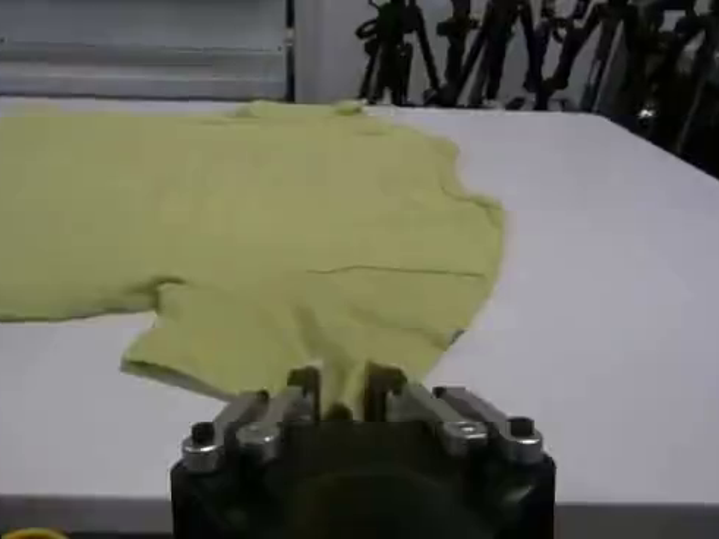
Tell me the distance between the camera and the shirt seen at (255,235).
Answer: 348 mm.
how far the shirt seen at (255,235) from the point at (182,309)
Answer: 99 mm.
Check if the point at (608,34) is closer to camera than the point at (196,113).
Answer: No.
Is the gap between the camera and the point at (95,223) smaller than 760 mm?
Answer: Yes.
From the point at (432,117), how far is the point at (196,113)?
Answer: 305 mm.
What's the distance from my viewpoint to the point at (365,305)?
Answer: 283 mm.
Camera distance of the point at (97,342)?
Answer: 243 mm.
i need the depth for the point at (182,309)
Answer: 264 mm.
